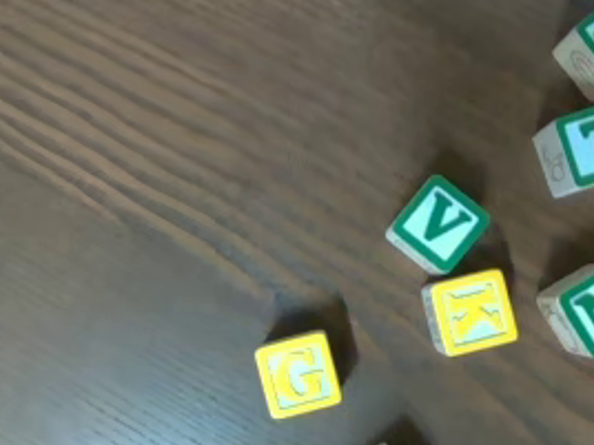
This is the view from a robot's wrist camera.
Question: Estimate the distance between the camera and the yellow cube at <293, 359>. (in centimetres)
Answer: 29.5 cm

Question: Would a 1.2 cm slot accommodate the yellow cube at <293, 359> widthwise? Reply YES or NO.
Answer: NO

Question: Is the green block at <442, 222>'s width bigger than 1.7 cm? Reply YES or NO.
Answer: YES

